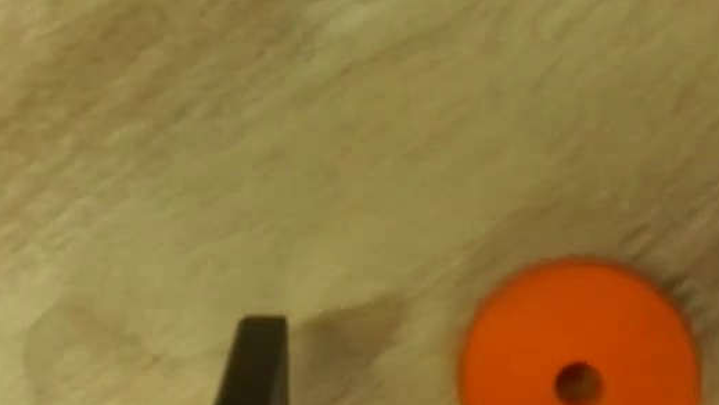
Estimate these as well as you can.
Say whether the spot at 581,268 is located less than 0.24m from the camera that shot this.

yes

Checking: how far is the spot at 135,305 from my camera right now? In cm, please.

roughly 17.2cm

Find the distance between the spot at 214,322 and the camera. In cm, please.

roughly 17.0cm

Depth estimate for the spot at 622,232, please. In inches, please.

roughly 6.4in

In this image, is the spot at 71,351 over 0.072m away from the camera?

yes

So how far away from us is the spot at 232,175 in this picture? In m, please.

roughly 0.170m

